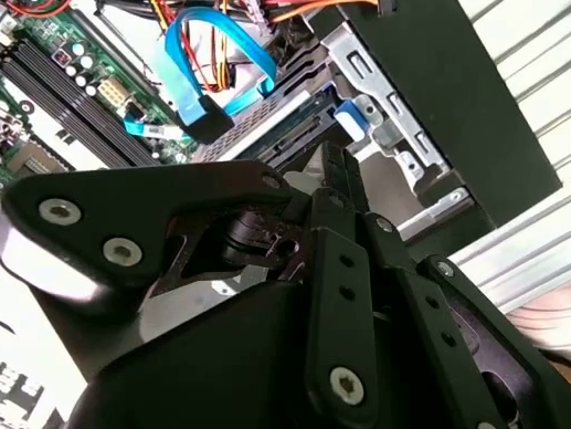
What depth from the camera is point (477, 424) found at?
0.07m

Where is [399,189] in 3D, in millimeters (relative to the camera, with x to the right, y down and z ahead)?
(71, -16, 271)

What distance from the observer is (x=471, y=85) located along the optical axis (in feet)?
0.56

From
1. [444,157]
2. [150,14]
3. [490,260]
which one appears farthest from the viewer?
[490,260]

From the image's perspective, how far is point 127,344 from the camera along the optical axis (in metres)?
0.07

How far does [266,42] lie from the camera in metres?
0.31

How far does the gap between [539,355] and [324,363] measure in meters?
0.06

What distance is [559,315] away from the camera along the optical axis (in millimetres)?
690

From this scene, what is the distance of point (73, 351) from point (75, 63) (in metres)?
0.31

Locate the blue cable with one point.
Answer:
(210, 62)

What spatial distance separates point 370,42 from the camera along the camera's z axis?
164 millimetres

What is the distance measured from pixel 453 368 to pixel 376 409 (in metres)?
0.02

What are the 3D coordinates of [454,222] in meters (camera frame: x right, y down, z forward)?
(0.081, 0.004, 0.207)

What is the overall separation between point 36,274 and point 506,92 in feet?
0.57

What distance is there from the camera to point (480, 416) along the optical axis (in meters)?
0.07

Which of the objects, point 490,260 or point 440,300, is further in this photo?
point 490,260

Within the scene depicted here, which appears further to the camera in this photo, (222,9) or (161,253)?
(222,9)

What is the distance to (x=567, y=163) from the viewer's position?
0.38 metres
